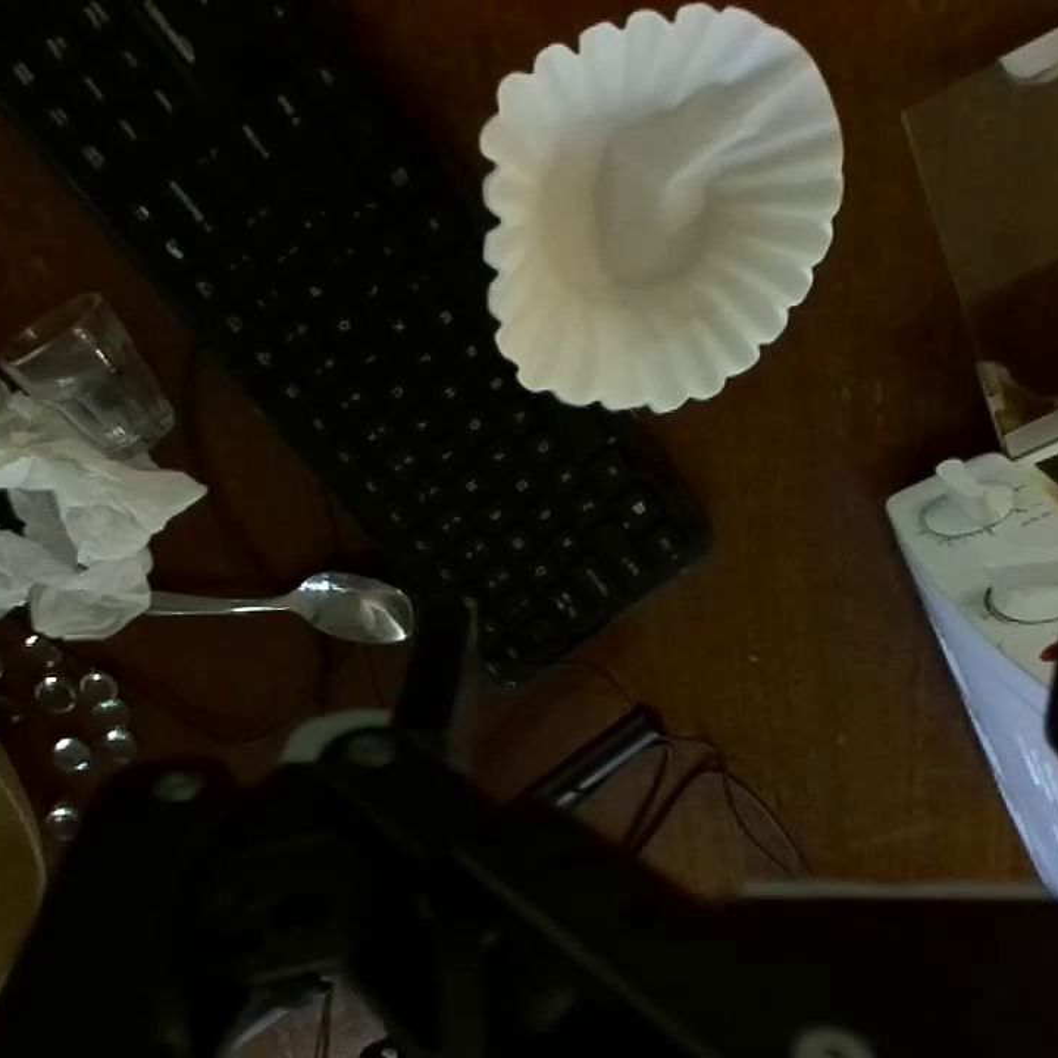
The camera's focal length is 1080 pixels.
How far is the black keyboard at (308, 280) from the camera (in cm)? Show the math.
Real size ≈ 12.8 cm
Edge pixels: (220, 355), (443, 168)
Apparent size = √((443 − 220)² + (355 − 168)²) = 291 px
Distance from the camera = focal length × real size / apparent size = 1080 × 12.8 / 291 = 47.5 cm
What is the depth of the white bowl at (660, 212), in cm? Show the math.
Real size ≈ 14.5 cm
Edge pixels: (494, 216), (842, 202)
Apparent size = √((842 − 494)² + (216 − 202)²) = 348 px
Distance from the camera = focal length × real size / apparent size = 1080 × 14.5 / 348 = 45.0 cm
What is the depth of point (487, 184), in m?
0.432
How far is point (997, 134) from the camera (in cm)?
47.4
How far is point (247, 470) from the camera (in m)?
0.526
